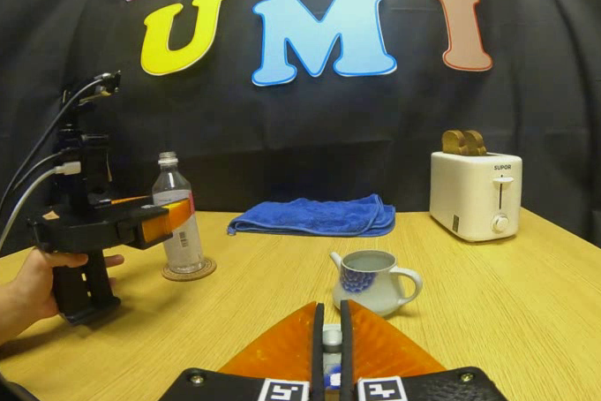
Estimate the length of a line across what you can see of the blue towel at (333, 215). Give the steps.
Actual size ≈ 33.9 cm
Edge pixels: (241, 215), (394, 215)
Apparent size = 394 - 241 = 153 px
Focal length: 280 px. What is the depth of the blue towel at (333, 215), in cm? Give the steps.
Depth = focal length × actual size / apparent size = 280 × 33.9 / 153 = 62.0 cm
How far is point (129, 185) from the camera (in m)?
0.712
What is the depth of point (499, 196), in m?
0.414
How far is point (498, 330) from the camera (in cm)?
20.5
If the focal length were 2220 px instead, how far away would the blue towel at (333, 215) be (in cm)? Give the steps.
Depth = focal length × actual size / apparent size = 2220 × 33.9 / 153 = 491.9 cm
